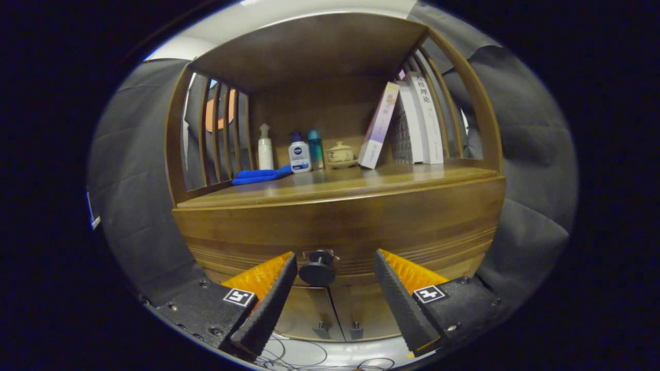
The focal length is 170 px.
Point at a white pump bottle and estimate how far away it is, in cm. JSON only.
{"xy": [265, 149], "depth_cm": 47.4}
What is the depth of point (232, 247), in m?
0.190
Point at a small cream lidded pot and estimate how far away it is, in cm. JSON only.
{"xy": [341, 153], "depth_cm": 43.3}
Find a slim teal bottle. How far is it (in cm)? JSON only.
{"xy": [315, 148], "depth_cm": 49.2}
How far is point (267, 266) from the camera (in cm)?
11.0
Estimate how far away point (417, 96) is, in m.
0.285
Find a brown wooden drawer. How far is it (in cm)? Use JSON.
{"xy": [340, 229], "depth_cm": 17.0}
